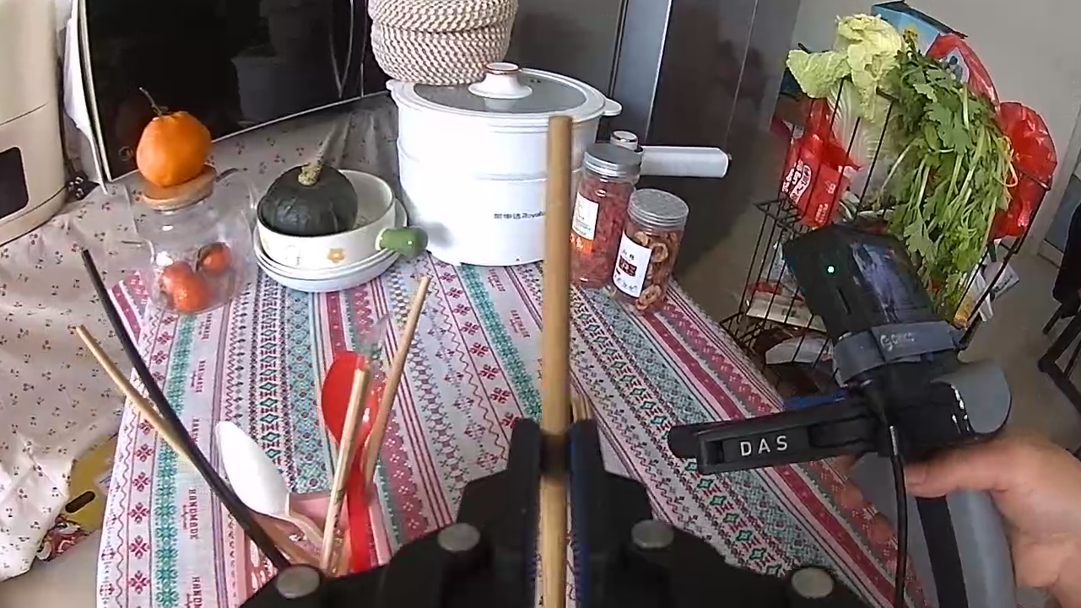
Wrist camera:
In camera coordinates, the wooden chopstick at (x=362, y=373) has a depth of 20.1cm.
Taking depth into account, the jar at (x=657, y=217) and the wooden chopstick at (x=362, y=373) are 33.5cm apart.
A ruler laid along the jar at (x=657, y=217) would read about 11.9cm.
